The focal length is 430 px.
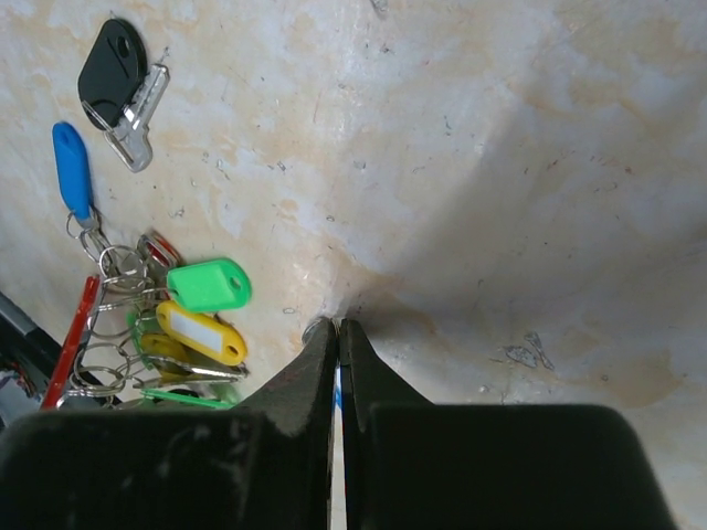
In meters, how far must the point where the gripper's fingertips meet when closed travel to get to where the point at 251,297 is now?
0.047

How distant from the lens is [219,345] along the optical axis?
0.199 metres

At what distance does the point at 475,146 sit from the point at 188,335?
0.162 m

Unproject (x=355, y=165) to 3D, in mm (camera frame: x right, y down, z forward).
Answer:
(0, -28, 119)

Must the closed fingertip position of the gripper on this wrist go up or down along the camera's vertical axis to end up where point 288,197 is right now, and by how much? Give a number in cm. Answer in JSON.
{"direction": "up", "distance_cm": 4.3}

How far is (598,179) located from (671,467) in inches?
3.14

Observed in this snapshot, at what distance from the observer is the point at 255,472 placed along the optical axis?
31 mm

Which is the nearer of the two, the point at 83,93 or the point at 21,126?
the point at 83,93

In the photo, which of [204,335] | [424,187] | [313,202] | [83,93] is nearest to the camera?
[424,187]

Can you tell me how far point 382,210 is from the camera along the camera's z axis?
122mm

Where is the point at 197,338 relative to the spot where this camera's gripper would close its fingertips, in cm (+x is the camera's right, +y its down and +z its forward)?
(-7.0, 1.3, 5.4)

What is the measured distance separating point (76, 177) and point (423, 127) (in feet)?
0.571

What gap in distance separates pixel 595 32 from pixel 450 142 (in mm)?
35

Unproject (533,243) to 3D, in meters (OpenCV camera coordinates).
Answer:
(0.043, -0.006, 0.103)

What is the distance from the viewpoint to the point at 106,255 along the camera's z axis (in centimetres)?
22.1

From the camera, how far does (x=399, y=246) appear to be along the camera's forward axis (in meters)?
0.124

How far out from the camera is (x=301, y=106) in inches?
4.71

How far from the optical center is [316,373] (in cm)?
9.4

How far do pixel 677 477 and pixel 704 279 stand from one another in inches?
2.30

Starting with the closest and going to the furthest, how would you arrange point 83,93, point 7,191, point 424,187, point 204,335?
point 424,187
point 83,93
point 204,335
point 7,191

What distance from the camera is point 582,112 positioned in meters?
0.085

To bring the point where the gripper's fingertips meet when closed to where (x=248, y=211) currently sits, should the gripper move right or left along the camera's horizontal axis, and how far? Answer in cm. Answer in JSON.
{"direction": "left", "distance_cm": 3.3}

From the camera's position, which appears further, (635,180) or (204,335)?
(204,335)

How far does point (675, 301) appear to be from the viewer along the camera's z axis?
3.61 inches

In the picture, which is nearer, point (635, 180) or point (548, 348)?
point (635, 180)

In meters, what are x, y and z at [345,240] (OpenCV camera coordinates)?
(-0.003, -0.009, 0.134)

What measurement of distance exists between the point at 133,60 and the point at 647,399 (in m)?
0.181
